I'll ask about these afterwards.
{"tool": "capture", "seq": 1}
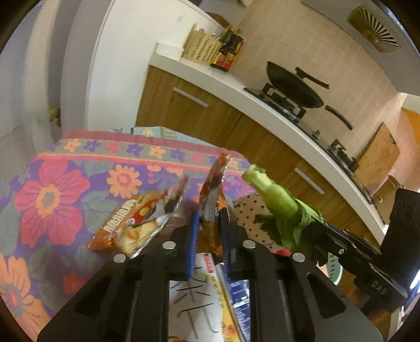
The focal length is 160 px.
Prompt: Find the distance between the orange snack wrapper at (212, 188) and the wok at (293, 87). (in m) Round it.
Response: 0.61 m.

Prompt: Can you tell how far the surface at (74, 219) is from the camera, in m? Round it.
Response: 0.13 m.

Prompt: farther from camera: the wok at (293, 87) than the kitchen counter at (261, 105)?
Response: Yes.

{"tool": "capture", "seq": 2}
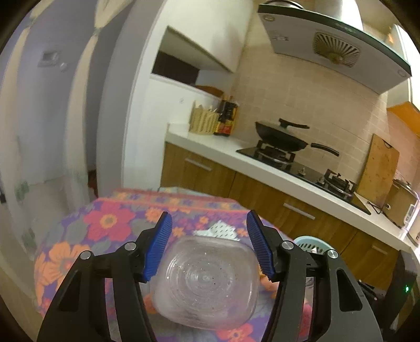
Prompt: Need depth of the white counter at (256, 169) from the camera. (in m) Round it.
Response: 0.59 m.

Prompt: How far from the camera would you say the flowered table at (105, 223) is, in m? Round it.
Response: 0.29 m.

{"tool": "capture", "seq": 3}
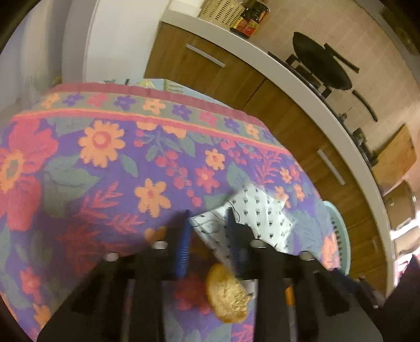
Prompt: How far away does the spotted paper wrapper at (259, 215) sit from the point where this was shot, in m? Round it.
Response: 0.13 m.

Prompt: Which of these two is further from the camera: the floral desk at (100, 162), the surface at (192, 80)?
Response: The surface at (192, 80).

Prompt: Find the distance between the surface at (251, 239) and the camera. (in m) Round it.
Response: 0.09 m.

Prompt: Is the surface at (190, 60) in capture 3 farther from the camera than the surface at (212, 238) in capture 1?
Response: Yes.

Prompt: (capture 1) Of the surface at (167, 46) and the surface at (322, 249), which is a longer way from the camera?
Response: The surface at (167, 46).

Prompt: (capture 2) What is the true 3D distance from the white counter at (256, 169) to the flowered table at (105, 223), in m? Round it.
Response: 0.52 m.

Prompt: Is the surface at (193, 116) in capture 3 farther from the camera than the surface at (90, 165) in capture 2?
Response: No.

